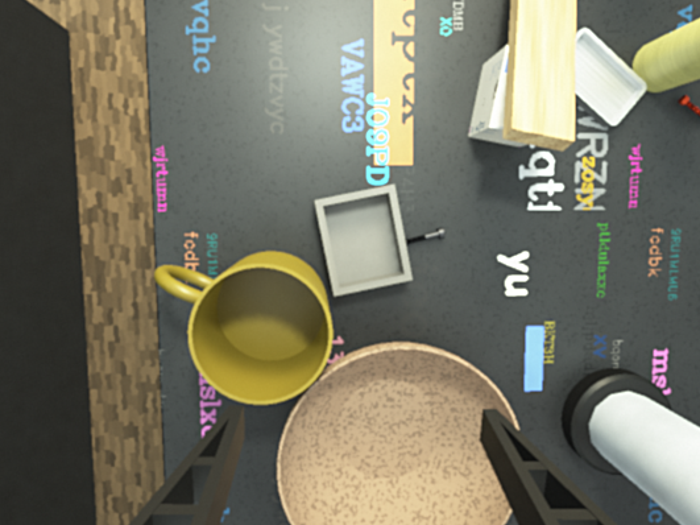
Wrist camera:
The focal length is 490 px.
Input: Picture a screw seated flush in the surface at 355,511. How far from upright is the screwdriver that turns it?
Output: around 42 degrees
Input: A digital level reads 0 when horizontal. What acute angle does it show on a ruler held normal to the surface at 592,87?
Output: around 90 degrees
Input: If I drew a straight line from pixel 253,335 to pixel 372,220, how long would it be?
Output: around 138 millimeters
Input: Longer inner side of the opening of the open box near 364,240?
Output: around 67 millimeters
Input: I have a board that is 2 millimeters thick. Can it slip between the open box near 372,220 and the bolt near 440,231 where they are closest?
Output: yes
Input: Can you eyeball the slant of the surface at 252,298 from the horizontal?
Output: around 0 degrees
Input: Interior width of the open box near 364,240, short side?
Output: around 53 millimeters
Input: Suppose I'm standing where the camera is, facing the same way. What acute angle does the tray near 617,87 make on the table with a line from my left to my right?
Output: around 40 degrees
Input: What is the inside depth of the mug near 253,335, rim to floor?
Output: around 88 millimeters
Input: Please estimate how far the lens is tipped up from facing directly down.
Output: around 8 degrees
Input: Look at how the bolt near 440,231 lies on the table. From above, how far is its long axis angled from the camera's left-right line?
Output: around 14 degrees
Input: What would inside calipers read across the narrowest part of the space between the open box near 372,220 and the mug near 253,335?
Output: around 6 millimeters
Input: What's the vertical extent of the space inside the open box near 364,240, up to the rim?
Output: around 19 millimeters
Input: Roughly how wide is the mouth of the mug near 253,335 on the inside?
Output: around 90 millimeters
